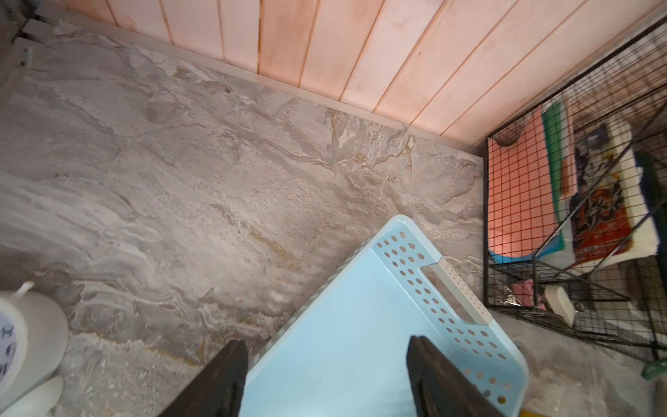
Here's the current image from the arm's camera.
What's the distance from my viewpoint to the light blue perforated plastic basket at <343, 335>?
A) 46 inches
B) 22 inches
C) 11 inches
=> C)
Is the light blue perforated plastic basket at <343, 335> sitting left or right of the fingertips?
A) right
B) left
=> A)
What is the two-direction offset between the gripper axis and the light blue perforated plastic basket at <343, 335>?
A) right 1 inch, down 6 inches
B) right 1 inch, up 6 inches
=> A)
